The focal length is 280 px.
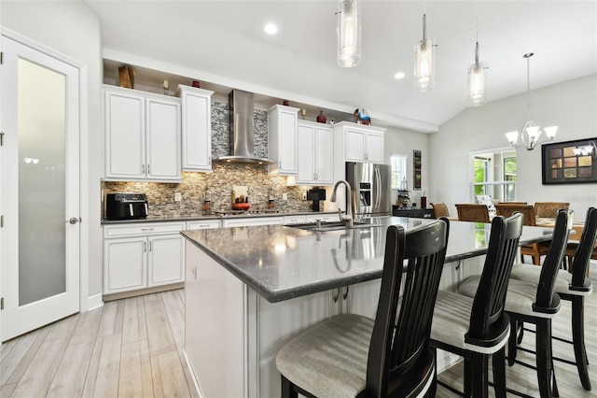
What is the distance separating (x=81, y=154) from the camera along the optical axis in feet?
9.39

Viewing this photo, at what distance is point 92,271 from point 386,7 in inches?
172

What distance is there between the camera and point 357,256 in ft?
3.52

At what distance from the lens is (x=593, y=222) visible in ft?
4.74

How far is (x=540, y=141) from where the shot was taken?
17.4 feet

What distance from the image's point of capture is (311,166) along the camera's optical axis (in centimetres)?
506

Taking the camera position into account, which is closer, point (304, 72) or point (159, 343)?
point (159, 343)

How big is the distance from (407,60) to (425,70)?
8.81ft

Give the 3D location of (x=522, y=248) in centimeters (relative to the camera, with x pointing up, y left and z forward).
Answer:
(-68, -305, 379)

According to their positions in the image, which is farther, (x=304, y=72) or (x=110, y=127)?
(x=304, y=72)

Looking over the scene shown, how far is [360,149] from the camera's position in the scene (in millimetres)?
5402

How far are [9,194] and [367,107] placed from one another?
5.46 m

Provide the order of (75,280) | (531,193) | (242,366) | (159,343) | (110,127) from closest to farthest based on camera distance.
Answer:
(242,366), (159,343), (75,280), (110,127), (531,193)

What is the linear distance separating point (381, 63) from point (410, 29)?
88 centimetres

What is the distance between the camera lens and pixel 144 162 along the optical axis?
11.7 feet

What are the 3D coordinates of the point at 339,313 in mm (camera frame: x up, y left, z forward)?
(-509, -181, 1241)

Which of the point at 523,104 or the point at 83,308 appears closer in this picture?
the point at 83,308

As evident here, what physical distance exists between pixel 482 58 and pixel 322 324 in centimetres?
521

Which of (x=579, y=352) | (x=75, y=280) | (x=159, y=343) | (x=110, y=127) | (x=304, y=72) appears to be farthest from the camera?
(x=304, y=72)

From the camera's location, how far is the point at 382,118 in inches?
238

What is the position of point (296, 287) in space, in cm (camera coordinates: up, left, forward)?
(-23, 1, 73)

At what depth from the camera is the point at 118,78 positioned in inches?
147

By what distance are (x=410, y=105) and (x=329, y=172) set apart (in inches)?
96.8
